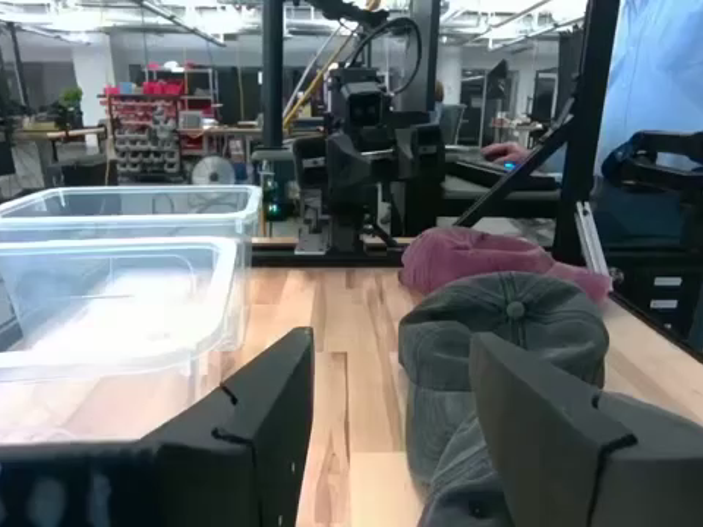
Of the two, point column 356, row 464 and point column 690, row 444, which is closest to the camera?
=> point column 690, row 444
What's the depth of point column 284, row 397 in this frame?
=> 2.9 inches
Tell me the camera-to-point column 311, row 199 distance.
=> 30.1 inches
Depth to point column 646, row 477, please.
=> 2.1 inches
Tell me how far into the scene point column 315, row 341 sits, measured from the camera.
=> 20.8 inches
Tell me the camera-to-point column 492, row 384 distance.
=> 3.7 inches
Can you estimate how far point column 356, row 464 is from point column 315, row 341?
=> 7.7 inches
